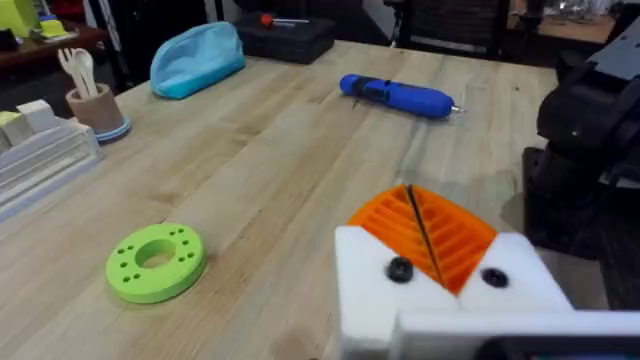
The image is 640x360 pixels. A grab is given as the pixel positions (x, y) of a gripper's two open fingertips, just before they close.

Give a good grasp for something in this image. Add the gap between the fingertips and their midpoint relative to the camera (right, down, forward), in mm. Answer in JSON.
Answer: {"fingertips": [[161, 264], [212, 243]], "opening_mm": 52, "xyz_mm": [-132, 71, 371]}

